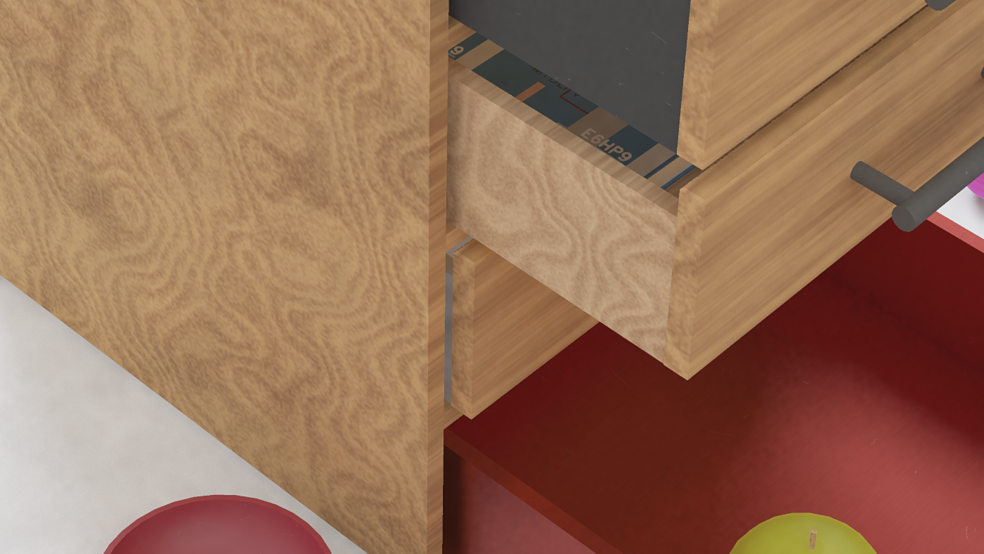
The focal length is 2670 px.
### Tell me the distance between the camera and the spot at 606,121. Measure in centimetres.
110

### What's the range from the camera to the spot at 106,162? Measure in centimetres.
122

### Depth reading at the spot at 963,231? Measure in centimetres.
128

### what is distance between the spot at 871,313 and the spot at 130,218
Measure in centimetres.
38

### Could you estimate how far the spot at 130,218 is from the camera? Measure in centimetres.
123

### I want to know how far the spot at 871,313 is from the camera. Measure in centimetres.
134

